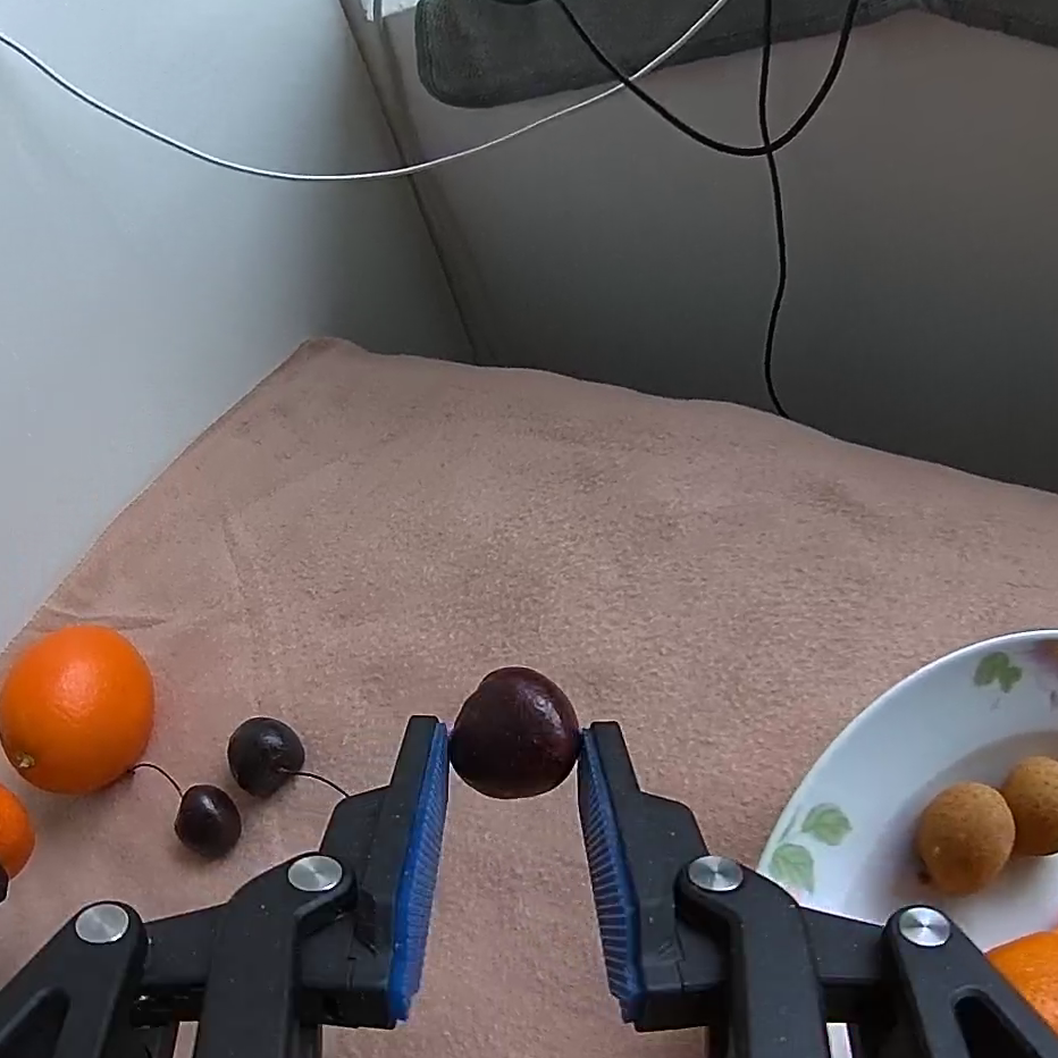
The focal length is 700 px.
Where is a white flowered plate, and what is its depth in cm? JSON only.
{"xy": [1007, 689], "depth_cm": 15.2}
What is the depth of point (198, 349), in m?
0.36
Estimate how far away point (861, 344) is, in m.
0.35
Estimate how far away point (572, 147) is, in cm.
36.1
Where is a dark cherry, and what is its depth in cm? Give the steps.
Position in the image: (514, 740)
Edges: (476, 789), (557, 686)
Size in the image = √((557 - 476)² + (789 - 686)²) = 131 px
Physical size ≈ 2.3 cm
Distance from the camera = focal length · physical size / size in the image = 700 · 2.3 / 131 = 12.3 cm
